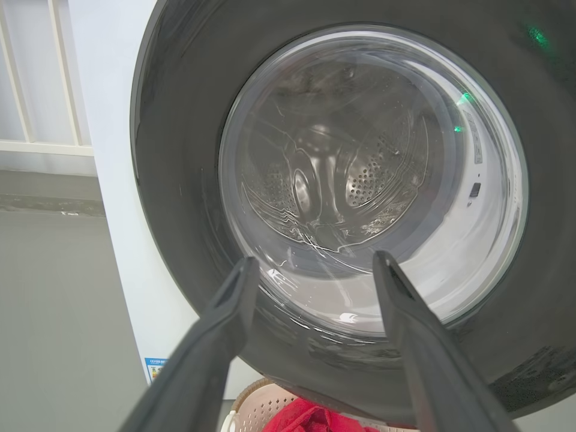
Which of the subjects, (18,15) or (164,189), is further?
(18,15)

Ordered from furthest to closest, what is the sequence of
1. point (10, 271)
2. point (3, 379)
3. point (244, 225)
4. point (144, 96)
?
1. point (10, 271)
2. point (3, 379)
3. point (244, 225)
4. point (144, 96)

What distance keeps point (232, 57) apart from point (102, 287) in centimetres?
76.7

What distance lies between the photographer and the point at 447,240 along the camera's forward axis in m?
0.404

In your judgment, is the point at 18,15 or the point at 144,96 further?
the point at 18,15

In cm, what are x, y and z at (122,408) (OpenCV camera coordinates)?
(-28.3, 33.1, 53.5)

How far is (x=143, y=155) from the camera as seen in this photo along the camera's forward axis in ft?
1.012

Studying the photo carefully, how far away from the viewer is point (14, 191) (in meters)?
1.152

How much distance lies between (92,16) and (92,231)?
0.968 m

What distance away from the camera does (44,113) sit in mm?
1060

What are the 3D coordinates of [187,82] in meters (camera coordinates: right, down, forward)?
(-0.094, -0.126, 0.287)

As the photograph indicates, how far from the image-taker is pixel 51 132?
3.585 ft

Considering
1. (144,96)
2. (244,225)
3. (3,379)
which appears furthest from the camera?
(3,379)

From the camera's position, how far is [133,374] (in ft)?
1.961

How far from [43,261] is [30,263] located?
0.096 feet

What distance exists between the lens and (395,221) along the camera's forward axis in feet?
1.337

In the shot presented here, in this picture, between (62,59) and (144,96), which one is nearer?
(144,96)

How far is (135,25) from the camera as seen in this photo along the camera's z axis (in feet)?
0.914

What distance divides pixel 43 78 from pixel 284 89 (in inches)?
42.60

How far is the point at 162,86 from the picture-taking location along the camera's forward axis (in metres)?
0.283

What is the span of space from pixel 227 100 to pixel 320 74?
4.14 inches

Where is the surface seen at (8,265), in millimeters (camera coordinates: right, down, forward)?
(-780, 138, 887)

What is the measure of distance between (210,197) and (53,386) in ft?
1.711
